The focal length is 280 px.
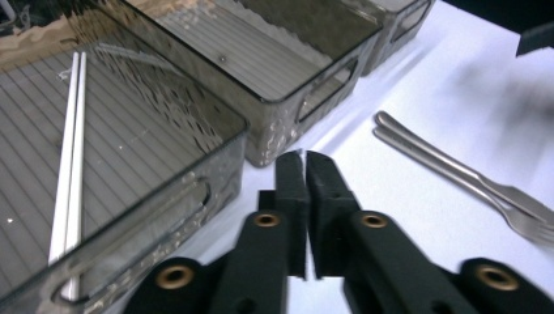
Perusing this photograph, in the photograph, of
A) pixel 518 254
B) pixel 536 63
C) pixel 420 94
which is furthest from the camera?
pixel 536 63

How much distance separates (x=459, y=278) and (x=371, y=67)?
0.301 metres

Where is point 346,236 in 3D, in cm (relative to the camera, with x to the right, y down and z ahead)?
(1.8, 2.0, 7.1)

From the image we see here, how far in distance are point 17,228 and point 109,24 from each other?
0.518 feet

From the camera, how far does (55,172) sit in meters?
0.210

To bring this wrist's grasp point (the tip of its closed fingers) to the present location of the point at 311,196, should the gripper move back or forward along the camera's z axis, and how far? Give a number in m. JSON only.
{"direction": "back", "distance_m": 0.028}

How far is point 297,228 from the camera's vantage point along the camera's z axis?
0.078 metres

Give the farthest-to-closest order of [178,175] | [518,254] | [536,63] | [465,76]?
[536,63] → [465,76] → [518,254] → [178,175]

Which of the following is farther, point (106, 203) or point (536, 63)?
point (536, 63)

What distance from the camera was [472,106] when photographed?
32.3cm

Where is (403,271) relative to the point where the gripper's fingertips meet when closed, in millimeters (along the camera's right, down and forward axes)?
(14, 14, -60)

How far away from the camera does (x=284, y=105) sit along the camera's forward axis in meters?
0.182

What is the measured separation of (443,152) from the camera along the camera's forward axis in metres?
0.271

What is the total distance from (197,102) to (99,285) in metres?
0.119

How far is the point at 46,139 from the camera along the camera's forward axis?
0.225 m

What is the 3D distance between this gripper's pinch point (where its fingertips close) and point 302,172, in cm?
2.0

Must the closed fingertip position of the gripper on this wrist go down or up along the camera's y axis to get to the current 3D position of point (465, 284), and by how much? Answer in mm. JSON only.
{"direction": "down", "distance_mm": 17}

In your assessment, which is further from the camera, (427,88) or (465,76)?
(465,76)

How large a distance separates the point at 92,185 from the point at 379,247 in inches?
8.52

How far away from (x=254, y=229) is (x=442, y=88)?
1.143ft

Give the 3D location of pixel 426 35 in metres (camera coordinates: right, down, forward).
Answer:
(0.211, -0.171, 0.397)

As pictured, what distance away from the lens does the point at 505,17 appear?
1.583ft

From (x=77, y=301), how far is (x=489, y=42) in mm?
545

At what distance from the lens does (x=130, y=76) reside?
24.9 cm

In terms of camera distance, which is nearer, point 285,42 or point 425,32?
point 285,42

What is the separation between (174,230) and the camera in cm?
17.1

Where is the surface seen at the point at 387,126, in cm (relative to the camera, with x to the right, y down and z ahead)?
(10.9, -3.1, 28.0)
